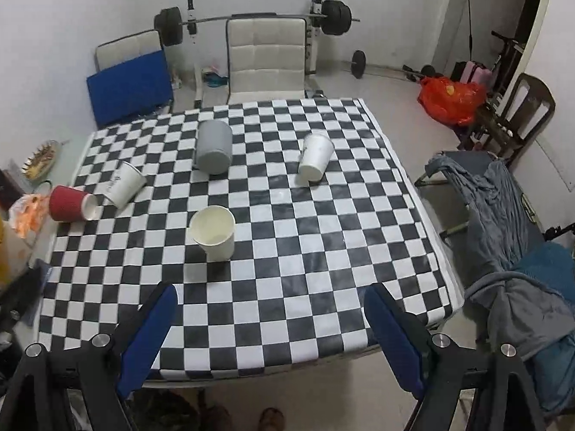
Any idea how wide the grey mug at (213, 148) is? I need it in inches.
around 3.2 inches
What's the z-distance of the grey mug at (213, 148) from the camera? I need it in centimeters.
around 53.6 centimeters
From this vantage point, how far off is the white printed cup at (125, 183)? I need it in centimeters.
around 51.5 centimeters
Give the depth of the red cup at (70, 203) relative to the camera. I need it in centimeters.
around 46.8 centimeters
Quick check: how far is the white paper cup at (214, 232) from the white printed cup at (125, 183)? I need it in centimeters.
around 26.3 centimeters
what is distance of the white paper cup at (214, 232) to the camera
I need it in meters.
around 0.425 meters
